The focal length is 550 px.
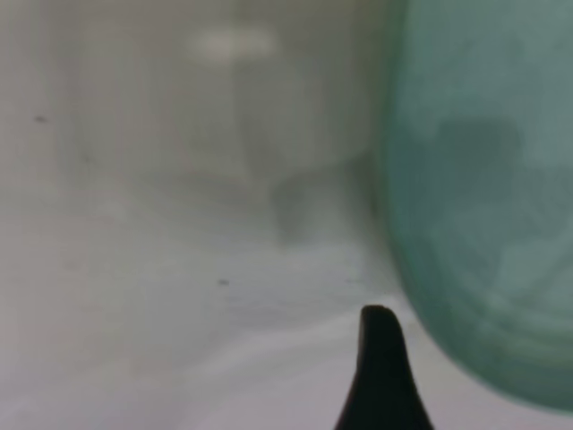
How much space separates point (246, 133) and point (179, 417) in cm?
9.0

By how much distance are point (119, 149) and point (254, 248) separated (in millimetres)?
42

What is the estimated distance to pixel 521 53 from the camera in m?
0.13

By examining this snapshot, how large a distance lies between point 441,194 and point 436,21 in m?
0.04

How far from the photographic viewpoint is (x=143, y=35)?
110 mm

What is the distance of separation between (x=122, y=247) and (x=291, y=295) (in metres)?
0.05

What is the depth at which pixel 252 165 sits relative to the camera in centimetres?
13.0

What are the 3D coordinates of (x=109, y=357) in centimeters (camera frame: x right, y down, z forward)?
(-4.9, 3.6, 14.7)

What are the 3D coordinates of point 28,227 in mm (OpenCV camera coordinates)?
(-59, 1, 124)

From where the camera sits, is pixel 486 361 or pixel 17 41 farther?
pixel 486 361

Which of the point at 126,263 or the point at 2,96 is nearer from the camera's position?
the point at 2,96

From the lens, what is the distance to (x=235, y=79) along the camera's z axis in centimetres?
11.9

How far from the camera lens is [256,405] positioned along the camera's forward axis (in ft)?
0.55

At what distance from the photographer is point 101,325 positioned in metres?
0.14

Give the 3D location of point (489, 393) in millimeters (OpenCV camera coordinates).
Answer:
(68, 60, 193)

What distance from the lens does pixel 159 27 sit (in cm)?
11.0

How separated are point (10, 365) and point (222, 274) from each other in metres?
0.06

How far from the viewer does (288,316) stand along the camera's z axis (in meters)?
0.15

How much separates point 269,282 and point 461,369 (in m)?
0.08

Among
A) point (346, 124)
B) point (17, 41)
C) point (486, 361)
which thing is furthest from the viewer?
point (486, 361)

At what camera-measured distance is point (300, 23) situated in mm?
117

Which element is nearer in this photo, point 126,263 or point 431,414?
point 126,263

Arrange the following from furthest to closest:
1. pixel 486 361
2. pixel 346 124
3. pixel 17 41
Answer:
pixel 486 361 > pixel 346 124 > pixel 17 41
